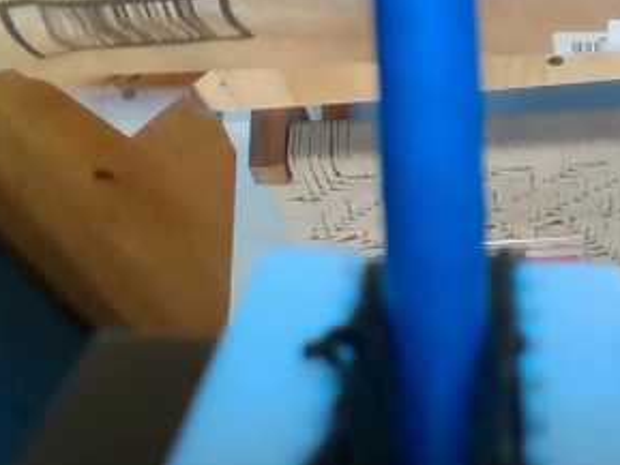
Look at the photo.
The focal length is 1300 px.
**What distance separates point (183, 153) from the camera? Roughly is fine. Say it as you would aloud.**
Seven feet

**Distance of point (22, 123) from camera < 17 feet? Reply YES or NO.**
YES

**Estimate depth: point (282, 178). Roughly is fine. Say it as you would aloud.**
Five feet

